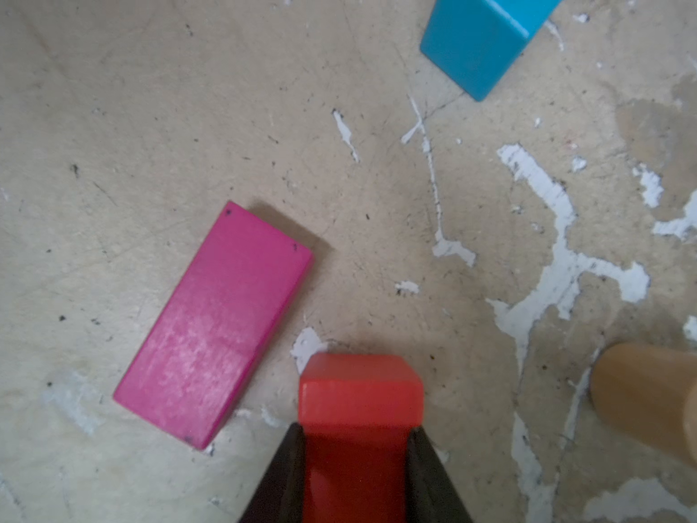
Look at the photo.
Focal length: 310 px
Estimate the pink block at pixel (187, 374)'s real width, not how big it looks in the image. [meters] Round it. Best guess: 0.03 meters.
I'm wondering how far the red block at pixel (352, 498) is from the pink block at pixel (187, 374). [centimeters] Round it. Somewhere around 5 centimeters.
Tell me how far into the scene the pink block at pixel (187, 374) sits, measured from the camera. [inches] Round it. Approximately 3 inches.
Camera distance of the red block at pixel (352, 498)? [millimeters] It's roughly 80 millimeters from the lens.
